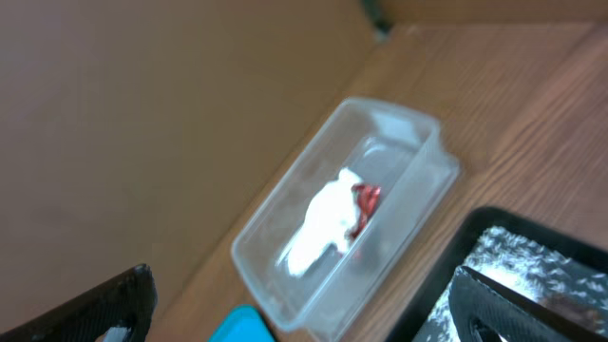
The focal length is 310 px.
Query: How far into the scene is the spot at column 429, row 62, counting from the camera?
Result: roughly 584 millimeters
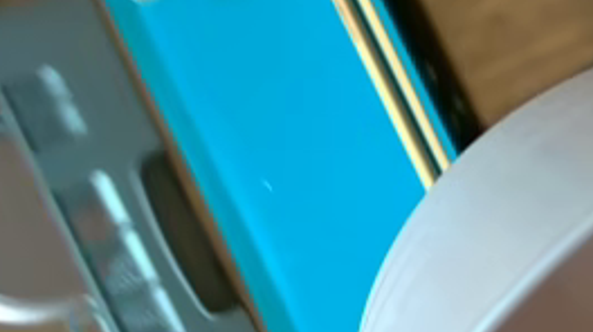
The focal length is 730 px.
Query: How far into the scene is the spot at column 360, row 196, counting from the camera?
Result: roughly 365 millimeters
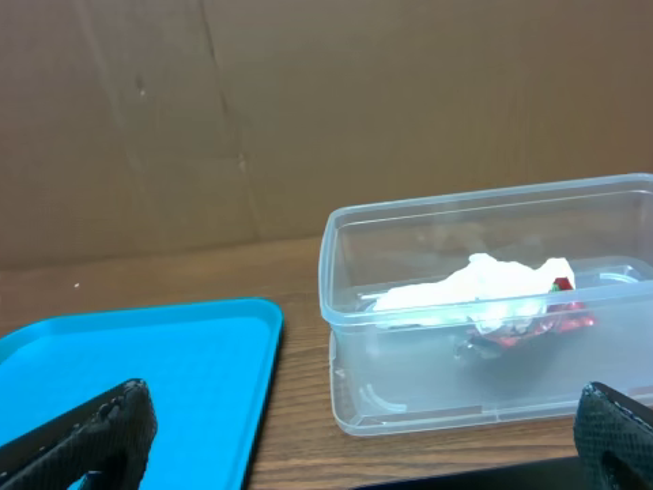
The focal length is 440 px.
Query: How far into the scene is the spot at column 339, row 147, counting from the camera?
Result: roughly 589 millimeters
